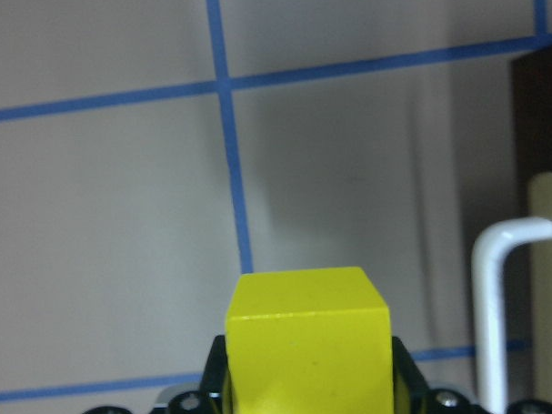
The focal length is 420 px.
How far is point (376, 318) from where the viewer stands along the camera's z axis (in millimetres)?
125

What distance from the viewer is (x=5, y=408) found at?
1.196ft

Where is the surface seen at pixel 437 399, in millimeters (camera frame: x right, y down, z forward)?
(42, 50, 109)

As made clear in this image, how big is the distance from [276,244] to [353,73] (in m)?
0.145

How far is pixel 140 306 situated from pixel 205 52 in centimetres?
21.0

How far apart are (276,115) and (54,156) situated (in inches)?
7.03

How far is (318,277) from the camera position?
0.514 feet

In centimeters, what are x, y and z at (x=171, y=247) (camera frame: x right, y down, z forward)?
(-8.5, 3.2, 34.2)

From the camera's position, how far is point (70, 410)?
0.364 metres

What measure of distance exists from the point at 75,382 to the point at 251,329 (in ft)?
1.011

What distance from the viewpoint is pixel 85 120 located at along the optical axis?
0.327 metres

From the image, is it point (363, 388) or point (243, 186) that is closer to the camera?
point (363, 388)

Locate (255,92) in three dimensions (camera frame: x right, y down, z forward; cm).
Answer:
(-1.5, -8.8, 32.4)

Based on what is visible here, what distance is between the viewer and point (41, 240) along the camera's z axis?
34.2cm

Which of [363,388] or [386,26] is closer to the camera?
[363,388]

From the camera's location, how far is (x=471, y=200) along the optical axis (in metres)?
0.334

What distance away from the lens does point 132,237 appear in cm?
34.1

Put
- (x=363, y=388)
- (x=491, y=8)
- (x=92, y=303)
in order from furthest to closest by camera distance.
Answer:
(x=92, y=303) → (x=491, y=8) → (x=363, y=388)

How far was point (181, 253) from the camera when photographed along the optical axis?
34.2cm

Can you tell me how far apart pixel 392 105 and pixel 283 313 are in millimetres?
243

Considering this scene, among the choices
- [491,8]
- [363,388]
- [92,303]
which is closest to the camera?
[363,388]

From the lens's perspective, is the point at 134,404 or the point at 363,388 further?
the point at 134,404

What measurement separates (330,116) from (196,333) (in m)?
0.208
